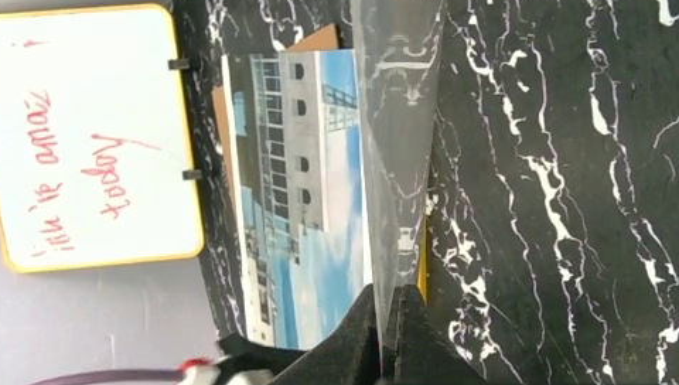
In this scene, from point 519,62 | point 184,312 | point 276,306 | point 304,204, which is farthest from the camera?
point 184,312

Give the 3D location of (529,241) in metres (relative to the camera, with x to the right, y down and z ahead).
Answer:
(0.137, 0.035, 0.428)

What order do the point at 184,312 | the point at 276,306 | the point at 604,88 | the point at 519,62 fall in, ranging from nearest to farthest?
1. the point at 604,88
2. the point at 519,62
3. the point at 276,306
4. the point at 184,312

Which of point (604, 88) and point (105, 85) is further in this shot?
point (105, 85)

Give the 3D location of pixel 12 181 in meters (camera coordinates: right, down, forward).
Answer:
(-0.442, -0.013, 0.900)

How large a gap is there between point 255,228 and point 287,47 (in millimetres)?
241

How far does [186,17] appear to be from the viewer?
89.6 centimetres

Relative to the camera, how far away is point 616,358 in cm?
37.7

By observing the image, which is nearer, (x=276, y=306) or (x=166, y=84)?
(x=276, y=306)

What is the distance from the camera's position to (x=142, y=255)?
91.2 centimetres

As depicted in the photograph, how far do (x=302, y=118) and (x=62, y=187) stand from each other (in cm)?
42.0

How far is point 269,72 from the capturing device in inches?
27.88

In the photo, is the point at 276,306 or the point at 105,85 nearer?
the point at 276,306

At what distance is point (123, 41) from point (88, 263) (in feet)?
1.026

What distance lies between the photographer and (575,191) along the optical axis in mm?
390

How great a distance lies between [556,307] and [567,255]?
1.61 inches

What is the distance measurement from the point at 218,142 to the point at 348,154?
320 millimetres

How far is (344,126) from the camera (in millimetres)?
599

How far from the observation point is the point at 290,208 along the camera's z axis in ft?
2.341

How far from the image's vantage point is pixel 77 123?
88.8 cm

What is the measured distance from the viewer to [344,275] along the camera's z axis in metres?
0.638

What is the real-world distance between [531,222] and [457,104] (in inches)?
4.38

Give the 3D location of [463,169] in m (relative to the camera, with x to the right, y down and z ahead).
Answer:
(0.098, -0.018, 0.475)
